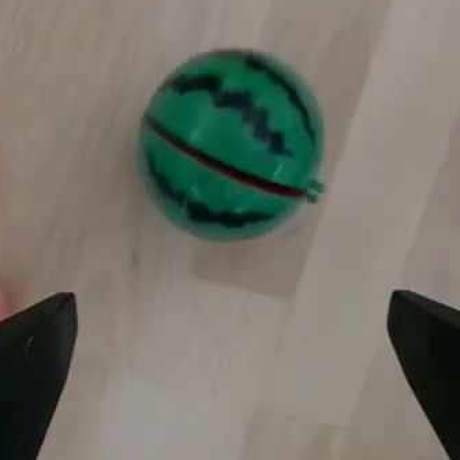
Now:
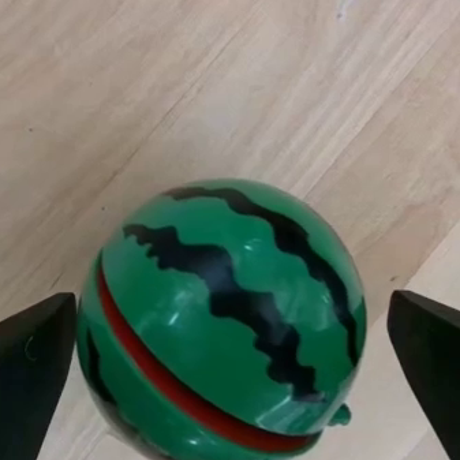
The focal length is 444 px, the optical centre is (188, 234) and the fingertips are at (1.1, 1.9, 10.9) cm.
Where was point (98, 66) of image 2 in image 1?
[83, 33]
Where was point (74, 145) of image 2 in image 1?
[89, 86]
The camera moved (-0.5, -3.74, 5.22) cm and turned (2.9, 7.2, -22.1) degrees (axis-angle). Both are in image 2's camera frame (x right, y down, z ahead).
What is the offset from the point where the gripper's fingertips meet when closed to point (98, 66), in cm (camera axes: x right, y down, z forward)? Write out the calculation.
Same point in image 1: (83, 33)
Lens distortion: small
With the camera's turn undone = (83, 33) rotated by (-2.9, -7.2, 22.1) degrees = (108, 19)
Shift in y = 19 - 66 = -47 px
Pixels from centre = 19 - 234 = -215 px
Depth = (focal length * move down - pixels from centre * move ahead) / shift = (444 * (-3.74) - (-215) * 5.22) / (-47) = (-1660.56 - (-1122.3)) / (-47) = -538.26 / (-47) = 11.5 cm
Right of the camera = (x - centre x) * depth / focal length = (98 - 188) * 11.5 / 444 = -2.3 cm
Down from the camera = (y - centre y) * depth / focal length = (66 - 234) * 11.5 / 444 = -4.4 cm
From the fingertips = (right, down, depth) - fingertips = (-2.3, -4.4, 11.5) - (1.1, 1.9, 10.9) = (-3.4, -6.3, 0.6) cm
Would closing now pinch that exact spot? no
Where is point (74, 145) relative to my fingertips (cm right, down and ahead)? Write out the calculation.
Same point in image 1: (89, 86)
Lens distortion: small
With the camera's turn undone = (89, 86) rotated by (-2.9, -7.2, 22.1) degrees = (93, 69)
Shift in y = 69 - 145 = -76 px
Pixels from centre = 69 - 234 = -165 px
Depth = (focal length * move down - pixels from centre * move ahead) / shift = (444 * (-3.74) - (-165) * 5.22) / (-76) = (-1660.56 - (-861.3)) / (-76) = -799.26 / (-76) = 10.5 cm
Right of the camera = (x - centre x) * depth / focal length = (74 - 188) * 10.5 / 444 = -2.7 cm
Down from the camera = (y - centre y) * depth / focal length = (145 - 234) * 10.5 / 444 = -2.1 cm
From the fingertips = (right, down, depth) - fingertips = (-2.7, -2.1, 10.5) - (1.1, 1.9, 10.9) = (-3.8, -4.0, -0.4) cm
Would closing now pinch that exact spot? no
